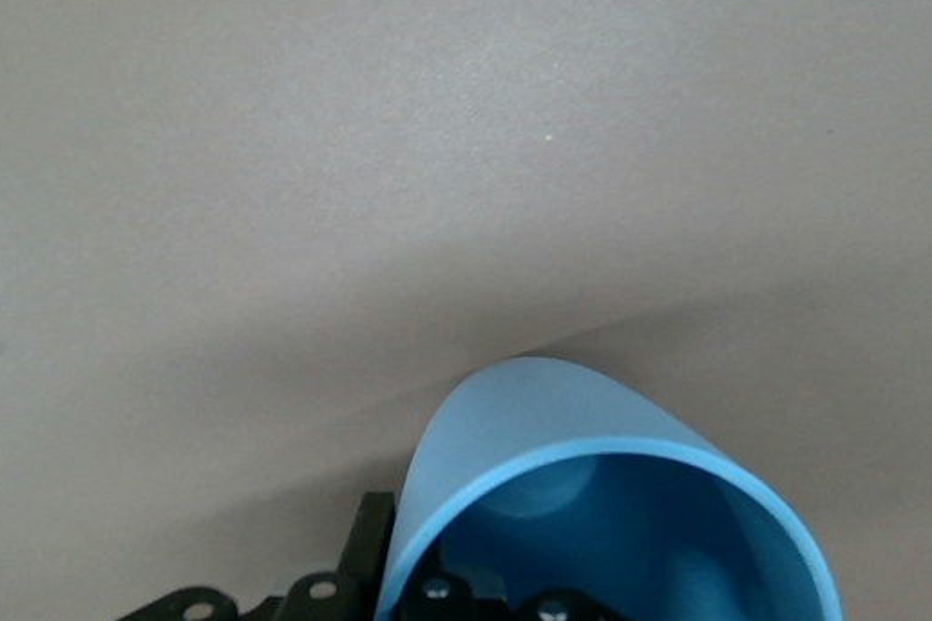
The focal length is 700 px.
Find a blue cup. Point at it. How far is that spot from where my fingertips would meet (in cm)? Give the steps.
Where the fingertips would meet: at (397, 535), depth ≈ 16.4 cm
Blue cup: at (551, 480), depth ≈ 22.4 cm
Forward = object depth - fingertip depth = 22.4 - 16.4 = 6.0 cm
Right of the fingertips ≈ 4.5 cm
Down from the fingertips ≈ 0.5 cm
Distance = √(forward² + right² + down²) = √(6.0² + 4.5² + 0.5²) = 7.5 cm
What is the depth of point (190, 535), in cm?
22.7
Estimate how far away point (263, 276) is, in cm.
21.7
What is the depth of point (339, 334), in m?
0.218
